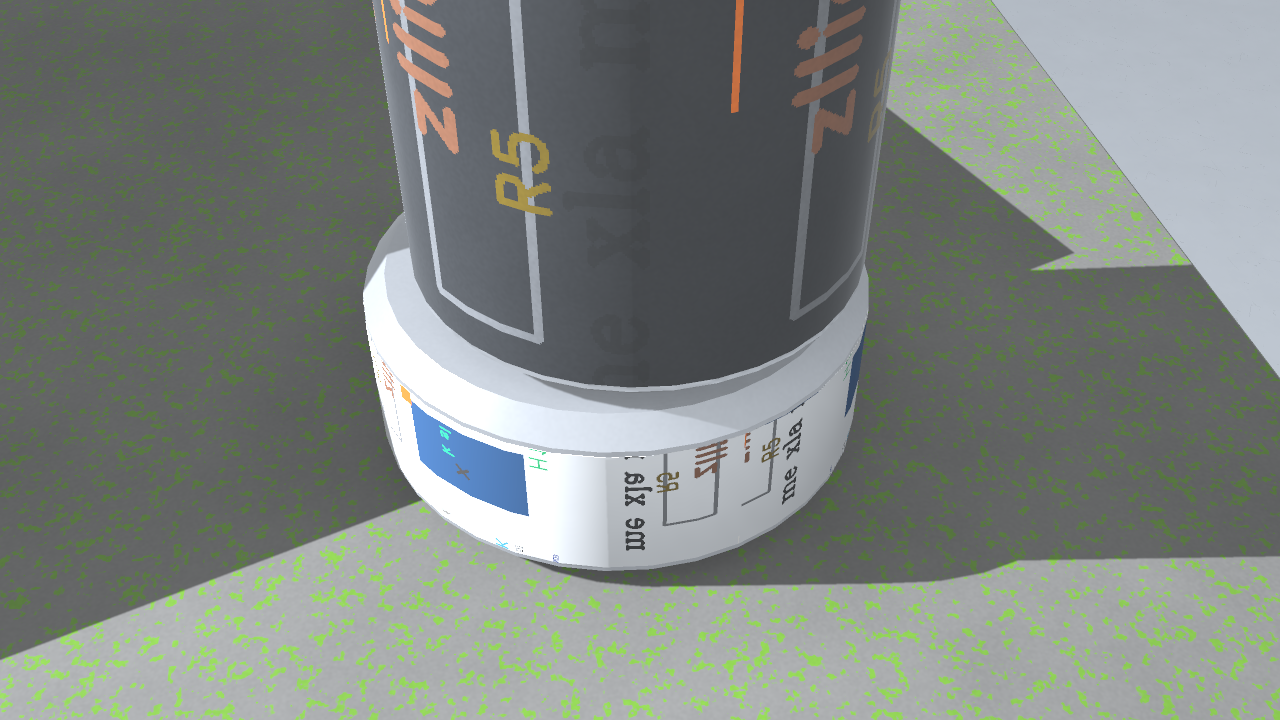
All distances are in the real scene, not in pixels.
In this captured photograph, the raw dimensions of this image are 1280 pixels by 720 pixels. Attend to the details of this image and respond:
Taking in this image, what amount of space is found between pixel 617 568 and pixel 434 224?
2.47 inches

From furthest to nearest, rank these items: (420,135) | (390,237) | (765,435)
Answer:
(390,237)
(765,435)
(420,135)

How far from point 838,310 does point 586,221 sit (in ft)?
0.16

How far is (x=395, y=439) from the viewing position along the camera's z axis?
22.2cm

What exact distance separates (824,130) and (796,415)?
0.05m

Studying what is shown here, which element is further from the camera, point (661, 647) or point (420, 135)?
point (661, 647)

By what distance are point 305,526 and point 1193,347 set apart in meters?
0.17

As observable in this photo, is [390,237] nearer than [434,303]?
No

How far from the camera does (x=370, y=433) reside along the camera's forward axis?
0.787 feet

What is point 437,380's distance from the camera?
0.20 metres

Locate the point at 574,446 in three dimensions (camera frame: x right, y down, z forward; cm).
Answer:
(-1.0, 1.3, 19.3)

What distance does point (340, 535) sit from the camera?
0.729 feet

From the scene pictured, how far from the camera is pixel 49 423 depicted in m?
0.24

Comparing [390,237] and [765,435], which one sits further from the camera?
[390,237]

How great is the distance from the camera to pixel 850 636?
0.21 meters

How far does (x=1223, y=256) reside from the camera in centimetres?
180.0

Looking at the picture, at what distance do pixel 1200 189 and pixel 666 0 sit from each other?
6.412ft

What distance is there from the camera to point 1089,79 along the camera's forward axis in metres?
2.15

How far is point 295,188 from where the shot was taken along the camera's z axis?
29.8 centimetres

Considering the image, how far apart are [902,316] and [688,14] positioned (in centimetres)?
12.5

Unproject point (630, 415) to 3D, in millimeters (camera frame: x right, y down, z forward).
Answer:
(-1, 8, 193)

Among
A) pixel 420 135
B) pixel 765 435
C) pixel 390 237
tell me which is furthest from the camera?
pixel 390 237

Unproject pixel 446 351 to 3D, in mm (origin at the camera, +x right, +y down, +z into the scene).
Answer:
(-30, -1, 204)
